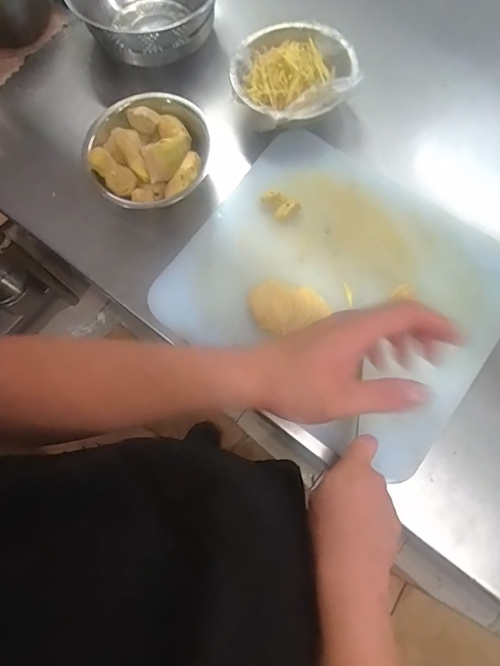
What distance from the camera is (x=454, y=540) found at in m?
0.485

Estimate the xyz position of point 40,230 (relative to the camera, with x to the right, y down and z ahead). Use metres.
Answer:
(-0.313, -0.154, 0.650)

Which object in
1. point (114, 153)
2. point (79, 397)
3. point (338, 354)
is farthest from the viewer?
point (114, 153)

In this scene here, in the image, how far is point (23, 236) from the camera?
1409 millimetres

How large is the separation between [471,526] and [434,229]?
359 mm

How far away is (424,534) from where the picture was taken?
483mm

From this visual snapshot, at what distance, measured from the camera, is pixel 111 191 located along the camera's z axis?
57.5cm

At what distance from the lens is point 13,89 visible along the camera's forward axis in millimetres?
707

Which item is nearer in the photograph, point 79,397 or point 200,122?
point 79,397

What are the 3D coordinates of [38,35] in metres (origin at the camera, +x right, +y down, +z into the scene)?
(-0.353, -0.497, 0.725)

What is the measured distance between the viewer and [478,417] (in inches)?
21.54

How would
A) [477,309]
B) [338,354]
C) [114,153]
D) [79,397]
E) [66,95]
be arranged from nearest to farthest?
[338,354]
[79,397]
[477,309]
[114,153]
[66,95]

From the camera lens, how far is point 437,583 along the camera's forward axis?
114.6 cm

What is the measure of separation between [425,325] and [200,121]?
44.8 centimetres

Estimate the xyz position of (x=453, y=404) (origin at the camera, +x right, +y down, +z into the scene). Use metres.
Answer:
(0.239, 0.084, 0.511)

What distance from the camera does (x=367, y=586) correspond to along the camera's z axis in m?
0.344

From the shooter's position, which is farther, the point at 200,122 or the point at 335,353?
the point at 200,122

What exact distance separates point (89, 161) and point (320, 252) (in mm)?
323

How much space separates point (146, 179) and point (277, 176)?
178 millimetres

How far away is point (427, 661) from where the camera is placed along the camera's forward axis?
111.5cm

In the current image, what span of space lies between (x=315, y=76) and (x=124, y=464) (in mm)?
564

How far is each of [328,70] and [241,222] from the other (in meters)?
0.260

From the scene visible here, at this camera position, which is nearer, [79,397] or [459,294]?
[79,397]
